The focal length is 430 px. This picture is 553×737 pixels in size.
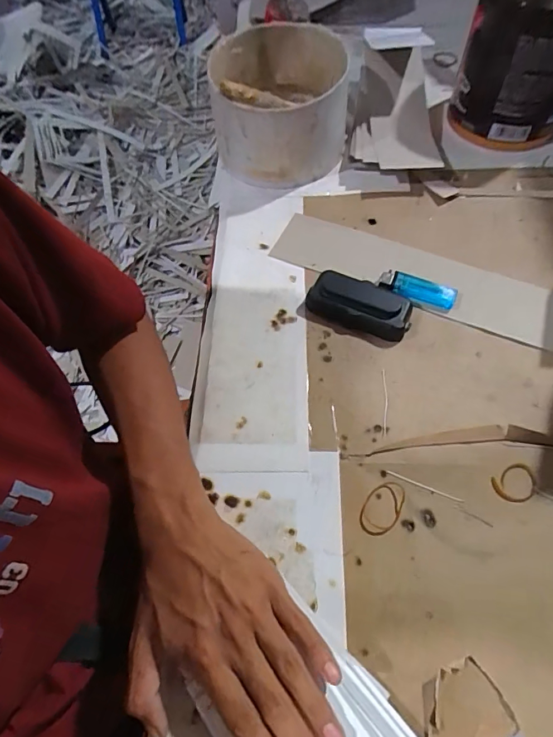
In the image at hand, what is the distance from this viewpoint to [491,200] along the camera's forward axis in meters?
0.531

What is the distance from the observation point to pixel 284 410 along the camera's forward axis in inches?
16.29

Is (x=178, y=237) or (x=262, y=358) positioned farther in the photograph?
(x=178, y=237)

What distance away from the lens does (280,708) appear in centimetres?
27.5

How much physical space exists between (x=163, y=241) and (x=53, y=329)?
115.3 centimetres

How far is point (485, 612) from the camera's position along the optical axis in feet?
1.076

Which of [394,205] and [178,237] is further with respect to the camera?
[178,237]

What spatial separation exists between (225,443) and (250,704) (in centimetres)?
19.5

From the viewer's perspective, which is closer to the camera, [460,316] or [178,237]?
[460,316]

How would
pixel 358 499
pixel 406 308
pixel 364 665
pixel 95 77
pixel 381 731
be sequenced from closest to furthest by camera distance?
pixel 381 731
pixel 364 665
pixel 358 499
pixel 406 308
pixel 95 77

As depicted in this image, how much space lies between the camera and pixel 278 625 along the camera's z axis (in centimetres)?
29.5

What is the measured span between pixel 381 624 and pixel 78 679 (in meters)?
0.249

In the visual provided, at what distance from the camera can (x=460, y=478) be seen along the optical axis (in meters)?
0.378

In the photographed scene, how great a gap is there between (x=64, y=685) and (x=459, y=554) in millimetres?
332

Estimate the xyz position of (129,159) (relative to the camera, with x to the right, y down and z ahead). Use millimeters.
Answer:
(-504, -714, 1478)

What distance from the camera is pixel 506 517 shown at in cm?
36.1

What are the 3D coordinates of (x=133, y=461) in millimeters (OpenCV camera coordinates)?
(-116, 76, 352)

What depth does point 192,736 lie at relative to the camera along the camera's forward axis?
30.3 cm

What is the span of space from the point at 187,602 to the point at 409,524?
0.187m

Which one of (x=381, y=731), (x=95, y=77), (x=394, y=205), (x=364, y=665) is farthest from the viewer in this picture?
(x=95, y=77)

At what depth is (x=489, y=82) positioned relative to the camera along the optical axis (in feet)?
1.640

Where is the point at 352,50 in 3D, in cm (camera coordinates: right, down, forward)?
(14.2, -59.9, 81.3)

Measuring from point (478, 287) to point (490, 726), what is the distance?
382mm
